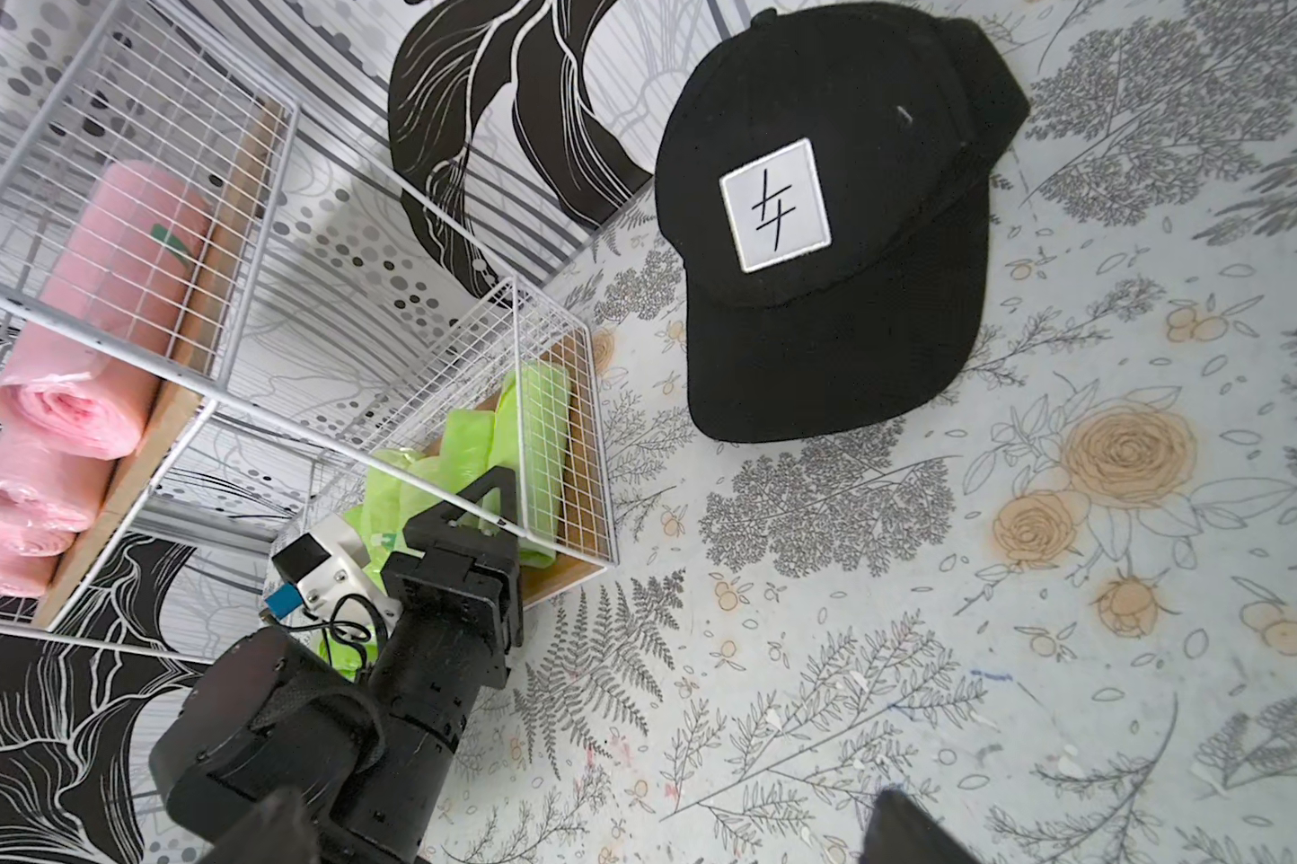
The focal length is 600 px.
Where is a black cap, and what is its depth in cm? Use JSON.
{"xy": [860, 106], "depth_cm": 28.4}
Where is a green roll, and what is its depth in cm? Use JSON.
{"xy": [537, 394], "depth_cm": 41.1}
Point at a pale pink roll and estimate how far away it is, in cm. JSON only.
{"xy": [29, 484], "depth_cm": 27.2}
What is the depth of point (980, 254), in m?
0.29
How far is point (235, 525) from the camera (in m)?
0.85
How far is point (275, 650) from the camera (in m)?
0.26
